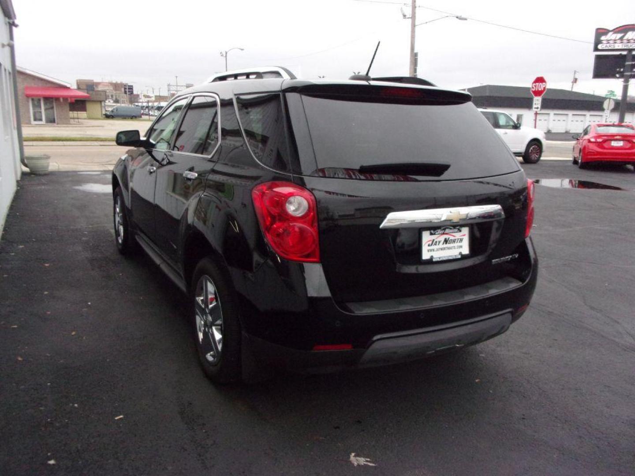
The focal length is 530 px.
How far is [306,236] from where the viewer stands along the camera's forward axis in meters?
2.42

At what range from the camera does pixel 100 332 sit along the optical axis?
3848mm

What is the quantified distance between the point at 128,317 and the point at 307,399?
1836mm

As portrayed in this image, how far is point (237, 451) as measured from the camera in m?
2.55

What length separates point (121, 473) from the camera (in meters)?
2.37

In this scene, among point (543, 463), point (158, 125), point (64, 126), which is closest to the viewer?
point (543, 463)

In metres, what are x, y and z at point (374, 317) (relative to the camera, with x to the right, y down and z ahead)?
(0.27, 0.38, 2.50)

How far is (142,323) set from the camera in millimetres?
4043

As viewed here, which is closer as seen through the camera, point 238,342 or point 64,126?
point 238,342

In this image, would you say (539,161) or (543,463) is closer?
(543,463)

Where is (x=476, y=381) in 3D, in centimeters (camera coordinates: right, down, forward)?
(100, 90, 330)

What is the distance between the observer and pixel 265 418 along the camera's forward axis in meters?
2.83

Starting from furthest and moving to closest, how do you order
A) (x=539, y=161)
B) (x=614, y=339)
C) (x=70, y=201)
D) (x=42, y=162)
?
(x=539, y=161) → (x=42, y=162) → (x=70, y=201) → (x=614, y=339)

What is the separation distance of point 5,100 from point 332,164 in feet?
31.5

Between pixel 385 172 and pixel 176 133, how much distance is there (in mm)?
2144

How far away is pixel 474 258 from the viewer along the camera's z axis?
9.20 ft

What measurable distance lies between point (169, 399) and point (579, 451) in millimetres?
2174

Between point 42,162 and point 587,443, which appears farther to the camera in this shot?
point 42,162

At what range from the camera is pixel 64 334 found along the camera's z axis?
12.5ft

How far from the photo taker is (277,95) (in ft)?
9.16

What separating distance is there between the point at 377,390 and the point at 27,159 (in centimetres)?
1217

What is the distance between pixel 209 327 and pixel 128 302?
1.63 metres

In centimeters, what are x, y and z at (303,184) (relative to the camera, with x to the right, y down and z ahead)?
(-6, -25, 246)
